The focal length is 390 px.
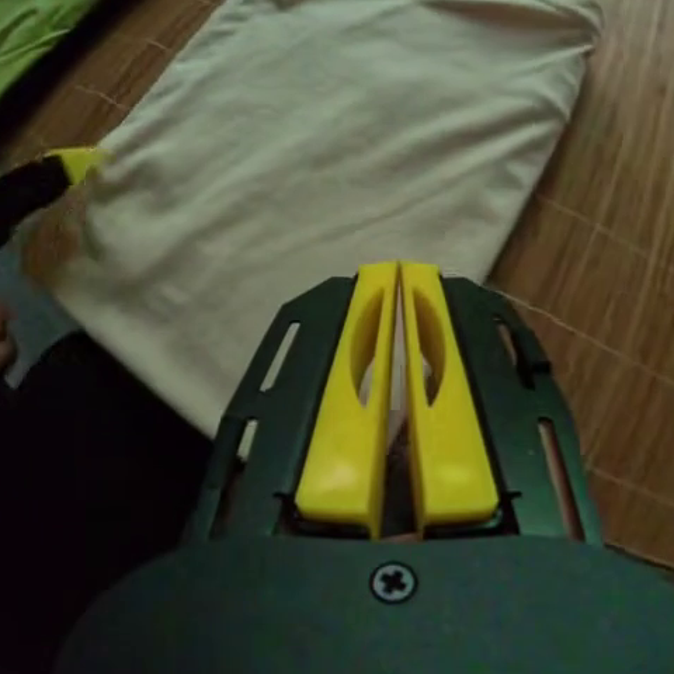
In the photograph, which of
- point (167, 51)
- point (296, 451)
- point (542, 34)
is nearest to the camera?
point (296, 451)

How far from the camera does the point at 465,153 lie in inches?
8.68

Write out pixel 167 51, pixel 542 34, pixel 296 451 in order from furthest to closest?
pixel 167 51 → pixel 542 34 → pixel 296 451

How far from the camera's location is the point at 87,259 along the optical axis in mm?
267

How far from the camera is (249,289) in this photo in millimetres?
235

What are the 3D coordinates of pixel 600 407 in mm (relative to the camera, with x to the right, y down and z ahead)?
(149, 45, 191)

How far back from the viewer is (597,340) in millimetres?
195

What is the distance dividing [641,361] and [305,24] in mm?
354

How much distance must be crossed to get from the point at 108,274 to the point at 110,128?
0.139m

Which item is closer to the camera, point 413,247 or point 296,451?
point 296,451

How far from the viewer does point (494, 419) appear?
0.237ft

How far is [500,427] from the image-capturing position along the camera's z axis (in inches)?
2.79

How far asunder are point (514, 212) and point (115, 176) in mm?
295

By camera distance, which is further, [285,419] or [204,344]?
[204,344]

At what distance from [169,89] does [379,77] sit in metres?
0.178

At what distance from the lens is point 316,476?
7.0 centimetres

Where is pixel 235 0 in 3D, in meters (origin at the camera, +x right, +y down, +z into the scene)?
(-0.112, -0.309, 0.281)

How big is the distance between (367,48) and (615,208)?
217 millimetres

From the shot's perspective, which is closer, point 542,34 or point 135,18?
point 542,34

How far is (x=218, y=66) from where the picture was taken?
26.4 cm

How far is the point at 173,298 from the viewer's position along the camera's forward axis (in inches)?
9.73

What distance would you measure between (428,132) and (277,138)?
0.103 meters

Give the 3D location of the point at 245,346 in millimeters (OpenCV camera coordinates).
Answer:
(-55, 6, 232)
